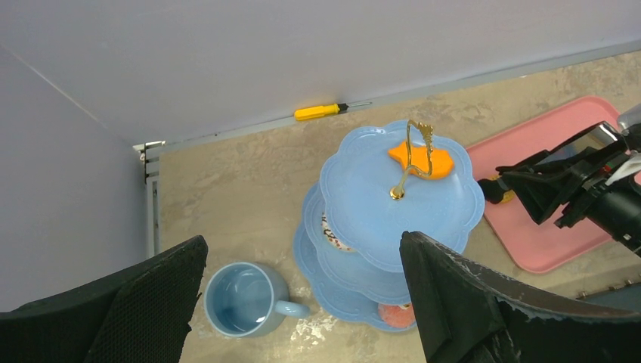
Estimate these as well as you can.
Query: to reach the light-blue mug at (x=248, y=305) do the jaws go right?
Result: No
Query: Work out how far left or right the gold handle at (x=397, y=192) is from the claw. Report lengths in centimetres. Count left as positive.
Result: -7.8
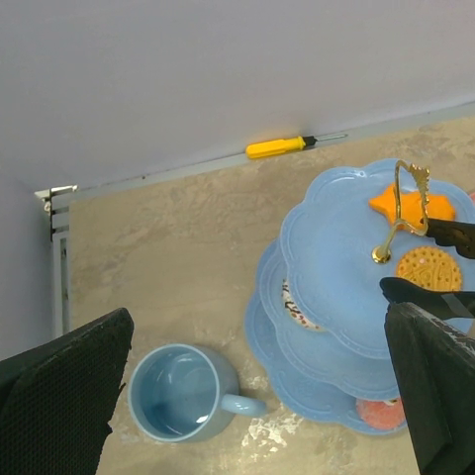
Query: to reach the gold handle at (x=381, y=256) do the jaws go right?
Result: Yes
Query: Work out how far left or right the light-blue mug at (x=186, y=403) is from the claw. Report lengths in centimetres. Count left as positive.
Result: 10.4
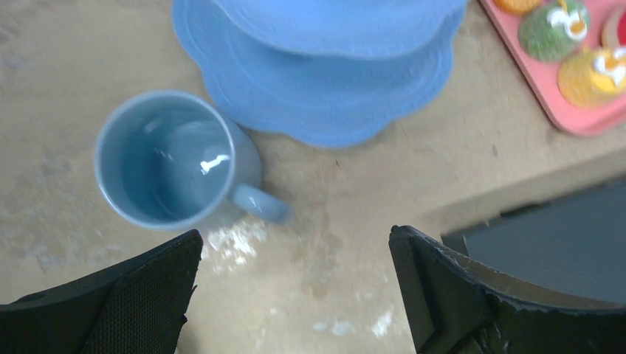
Query: to reach the pink tray at (x=583, y=122) do the jaws go right?
Result: Yes
Query: Work out how far left or right the top tier at (x=355, y=29) is from the claw. Report lengths in centimetres. Count left as positive.
Result: -3.0
